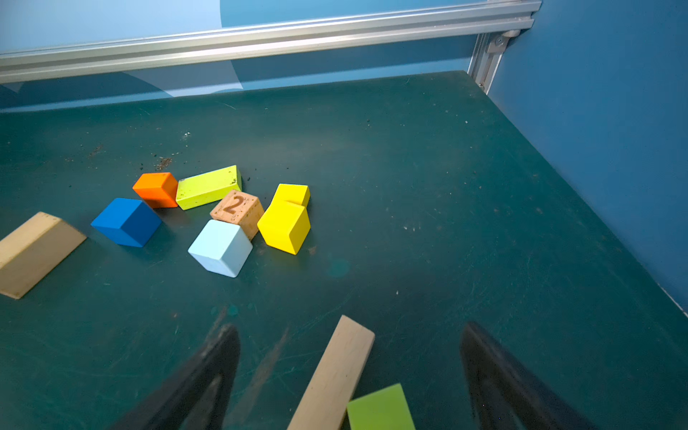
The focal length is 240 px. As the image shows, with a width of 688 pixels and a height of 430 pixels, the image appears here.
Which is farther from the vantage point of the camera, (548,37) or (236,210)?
(548,37)

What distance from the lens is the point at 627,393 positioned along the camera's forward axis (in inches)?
5.69

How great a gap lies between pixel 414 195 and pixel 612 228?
190 millimetres

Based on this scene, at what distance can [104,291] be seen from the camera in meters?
0.198

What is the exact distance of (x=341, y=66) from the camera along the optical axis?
40.6cm

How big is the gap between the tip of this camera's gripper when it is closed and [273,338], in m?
0.098

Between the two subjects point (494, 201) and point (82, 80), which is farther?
point (82, 80)

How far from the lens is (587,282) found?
0.616ft

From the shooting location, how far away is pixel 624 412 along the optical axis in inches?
5.50

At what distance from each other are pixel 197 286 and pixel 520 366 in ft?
0.703

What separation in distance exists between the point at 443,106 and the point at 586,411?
12.99 inches

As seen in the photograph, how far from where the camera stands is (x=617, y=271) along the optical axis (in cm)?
19.2

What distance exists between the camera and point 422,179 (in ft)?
0.875

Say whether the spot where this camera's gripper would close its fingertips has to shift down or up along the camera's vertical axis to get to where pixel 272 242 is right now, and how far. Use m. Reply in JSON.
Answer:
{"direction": "up", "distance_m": 0.020}

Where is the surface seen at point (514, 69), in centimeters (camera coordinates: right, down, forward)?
(25.3, -18.6, 35.6)

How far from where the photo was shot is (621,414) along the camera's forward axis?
139mm

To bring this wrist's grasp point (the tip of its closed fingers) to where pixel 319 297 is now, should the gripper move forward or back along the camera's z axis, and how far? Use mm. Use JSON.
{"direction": "forward", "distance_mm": 92}

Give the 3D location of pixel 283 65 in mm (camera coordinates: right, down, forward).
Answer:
(-99, -214, 397)

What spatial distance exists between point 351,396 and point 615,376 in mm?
164

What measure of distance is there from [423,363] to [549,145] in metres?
0.302

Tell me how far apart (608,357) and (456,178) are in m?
0.168

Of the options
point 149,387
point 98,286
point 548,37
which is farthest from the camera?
point 548,37

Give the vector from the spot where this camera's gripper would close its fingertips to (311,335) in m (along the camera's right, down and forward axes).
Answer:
(-0.023, 0.036, 0.075)

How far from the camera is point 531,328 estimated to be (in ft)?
0.554

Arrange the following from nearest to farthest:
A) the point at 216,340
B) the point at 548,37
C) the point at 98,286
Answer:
the point at 216,340 → the point at 98,286 → the point at 548,37

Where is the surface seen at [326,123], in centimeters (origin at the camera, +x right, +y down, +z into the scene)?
(-2.3, -10.8, 34.4)

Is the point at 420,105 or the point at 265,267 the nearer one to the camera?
the point at 265,267
